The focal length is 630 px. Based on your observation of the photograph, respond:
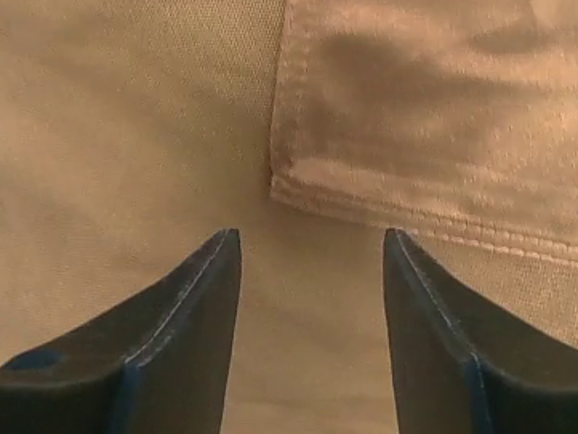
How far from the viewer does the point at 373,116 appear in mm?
155

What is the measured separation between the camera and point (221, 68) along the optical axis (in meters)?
0.157

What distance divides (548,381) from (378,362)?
0.418ft

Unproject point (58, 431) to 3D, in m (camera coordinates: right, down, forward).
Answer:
(-0.018, 0.017, 0.051)

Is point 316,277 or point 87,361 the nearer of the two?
point 87,361

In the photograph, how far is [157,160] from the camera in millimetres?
172

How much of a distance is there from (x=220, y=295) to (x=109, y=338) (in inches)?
1.42

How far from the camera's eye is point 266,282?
0.183 meters

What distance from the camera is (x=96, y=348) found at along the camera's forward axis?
82 millimetres

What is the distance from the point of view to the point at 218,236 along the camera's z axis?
14.2 centimetres

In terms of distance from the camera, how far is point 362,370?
0.191m

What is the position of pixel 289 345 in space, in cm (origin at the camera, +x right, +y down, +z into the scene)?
(0.0, 3.8, 19.2)

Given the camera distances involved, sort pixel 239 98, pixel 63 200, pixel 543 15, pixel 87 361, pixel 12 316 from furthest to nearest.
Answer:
pixel 12 316 > pixel 63 200 > pixel 239 98 > pixel 543 15 > pixel 87 361

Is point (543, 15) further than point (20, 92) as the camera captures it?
No

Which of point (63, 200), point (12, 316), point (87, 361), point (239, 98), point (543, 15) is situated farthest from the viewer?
point (12, 316)

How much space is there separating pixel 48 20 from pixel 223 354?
0.098 metres

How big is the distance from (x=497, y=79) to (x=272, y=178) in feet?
0.204

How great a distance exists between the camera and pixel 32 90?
0.170 meters

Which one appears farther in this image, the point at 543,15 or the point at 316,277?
the point at 316,277

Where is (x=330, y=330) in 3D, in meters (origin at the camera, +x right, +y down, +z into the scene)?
(0.012, 0.033, 0.187)

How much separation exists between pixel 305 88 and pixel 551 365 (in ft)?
0.328

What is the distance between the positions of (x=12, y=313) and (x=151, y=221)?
6.3 cm

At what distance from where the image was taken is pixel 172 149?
0.170m
